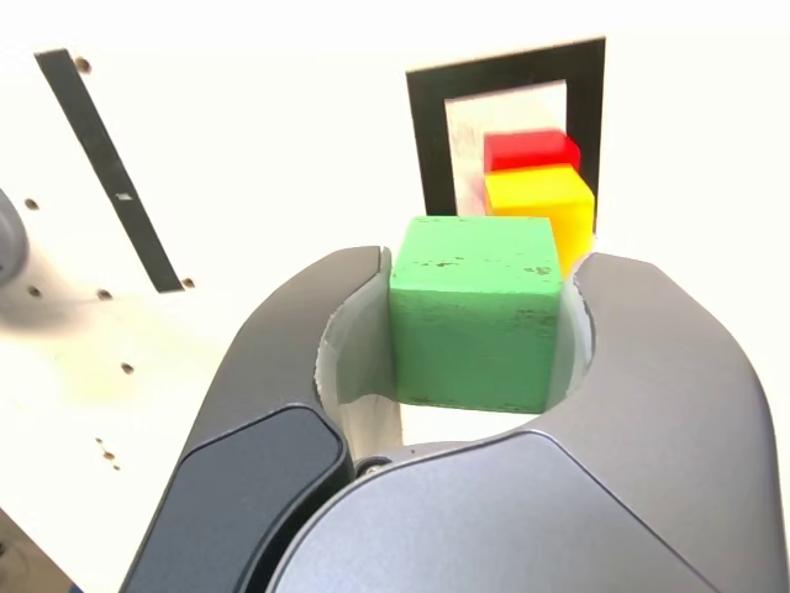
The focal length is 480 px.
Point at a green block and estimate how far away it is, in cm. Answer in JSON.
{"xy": [453, 349], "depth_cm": 10.8}
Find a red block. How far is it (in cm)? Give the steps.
Pixel: (547, 147)
Endpoints: (483, 152), (578, 149)
Size in pixels = sqrt((578 - 483)^2 + (152 - 149)^2) = 95 px
True size ≈ 4.3 cm
Depth = focal length * true size / size in pixels = 480 * 4.3 / 95 = 21.7 cm
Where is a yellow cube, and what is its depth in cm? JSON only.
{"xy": [552, 192], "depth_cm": 19.9}
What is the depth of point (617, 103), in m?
0.232
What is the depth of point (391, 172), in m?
0.262
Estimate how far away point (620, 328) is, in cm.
7.7
